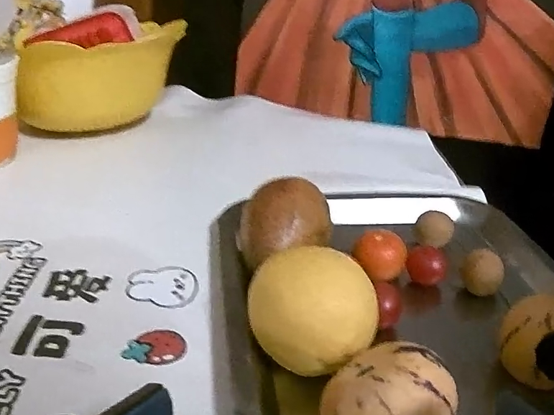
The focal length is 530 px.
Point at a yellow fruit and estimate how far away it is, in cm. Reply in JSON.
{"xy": [312, 302], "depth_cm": 21.7}
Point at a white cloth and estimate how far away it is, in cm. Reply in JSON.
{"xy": [116, 205], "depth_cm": 36.4}
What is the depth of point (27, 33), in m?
0.402
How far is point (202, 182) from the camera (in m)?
0.416
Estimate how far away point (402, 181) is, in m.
0.477
